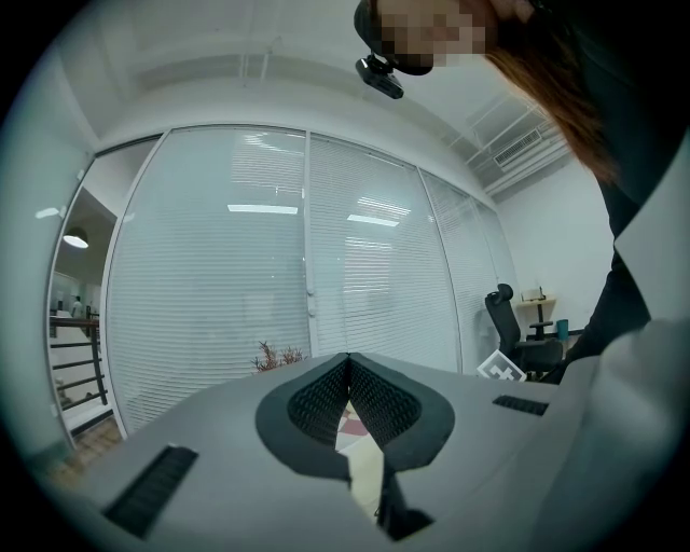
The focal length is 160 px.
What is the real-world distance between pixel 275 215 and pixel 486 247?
2256 millimetres

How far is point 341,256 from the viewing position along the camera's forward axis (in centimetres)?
83.7

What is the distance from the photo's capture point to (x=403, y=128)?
1.612 m

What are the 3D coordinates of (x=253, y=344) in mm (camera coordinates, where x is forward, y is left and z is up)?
(590, 386, -285)

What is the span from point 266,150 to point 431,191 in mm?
1442

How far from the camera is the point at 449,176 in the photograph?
5.579 ft

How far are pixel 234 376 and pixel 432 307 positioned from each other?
3.811 feet

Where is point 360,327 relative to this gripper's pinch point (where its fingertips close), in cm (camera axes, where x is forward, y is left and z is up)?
(67.9, -5.9, -20.4)

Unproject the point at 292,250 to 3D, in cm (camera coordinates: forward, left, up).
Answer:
(74.7, 26.0, 12.0)

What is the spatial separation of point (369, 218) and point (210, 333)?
3.319ft

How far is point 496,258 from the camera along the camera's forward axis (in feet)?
5.617

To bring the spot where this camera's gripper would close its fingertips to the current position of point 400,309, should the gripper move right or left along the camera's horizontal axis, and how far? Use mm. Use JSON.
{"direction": "right", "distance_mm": 299}

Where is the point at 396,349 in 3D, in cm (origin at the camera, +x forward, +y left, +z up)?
(83.5, -27.0, -41.1)

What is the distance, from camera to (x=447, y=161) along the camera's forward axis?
73.72 inches

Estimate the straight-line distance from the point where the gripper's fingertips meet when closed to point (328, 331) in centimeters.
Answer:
65.4

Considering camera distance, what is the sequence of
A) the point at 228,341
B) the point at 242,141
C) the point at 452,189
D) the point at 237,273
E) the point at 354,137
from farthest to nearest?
the point at 452,189, the point at 354,137, the point at 242,141, the point at 237,273, the point at 228,341

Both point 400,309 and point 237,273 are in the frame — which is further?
point 400,309

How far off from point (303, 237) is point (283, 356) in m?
0.544

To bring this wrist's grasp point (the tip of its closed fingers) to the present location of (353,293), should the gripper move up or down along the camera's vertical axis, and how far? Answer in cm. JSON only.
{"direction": "down", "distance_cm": 3.8}

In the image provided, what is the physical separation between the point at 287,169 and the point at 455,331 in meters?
1.588

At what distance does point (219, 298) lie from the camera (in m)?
0.573

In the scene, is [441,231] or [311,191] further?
[441,231]

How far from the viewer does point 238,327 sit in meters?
0.582

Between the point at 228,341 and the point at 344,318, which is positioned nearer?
the point at 228,341

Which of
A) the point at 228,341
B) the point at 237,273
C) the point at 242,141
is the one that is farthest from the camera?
the point at 242,141

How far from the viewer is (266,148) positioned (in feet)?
2.655

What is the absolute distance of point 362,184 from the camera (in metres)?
1.023
